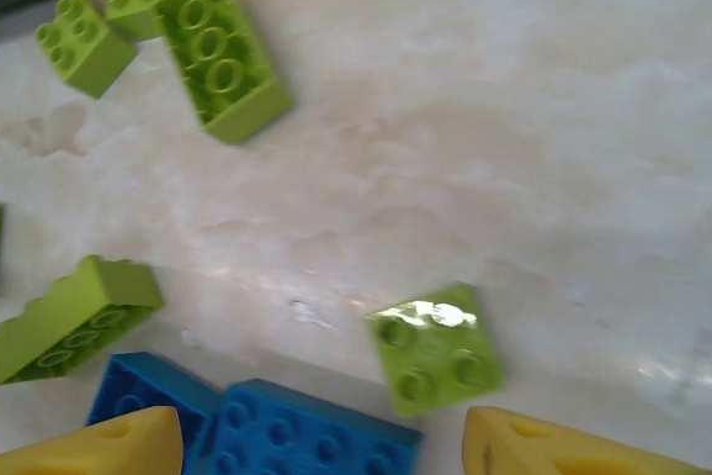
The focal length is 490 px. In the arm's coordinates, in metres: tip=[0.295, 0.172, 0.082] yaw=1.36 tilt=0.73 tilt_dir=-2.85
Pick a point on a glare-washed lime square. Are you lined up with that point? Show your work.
Glare-washed lime square: pixel (437, 348)
Going straight down, the gripper lands at: (391, 398)
Error right in the picture ≈ 0.013 m
Error up in the picture ≈ 0.014 m
Picture right, in the arm's axes = (cos(yaw), sin(yaw)) = (cos(1.36), sin(1.36)) = (0.209, 0.978)
Picture up, in the arm's axes = (-sin(yaw), cos(yaw)) = (-0.978, 0.209)
Move = error right · picture right + error up · picture up = 0.013 · (0.209, 0.978) + 0.014 · (-0.978, 0.209) = (-0.011, 0.016) m
Target = tip + move = (0.295, 0.172) + (-0.011, 0.016) = (0.284, 0.188) m
Distance to move = √((-0.011)² + 0.016²) = 0.019 m
Lined up (within 0.02 m)? 0.019 < 0.02, so yes
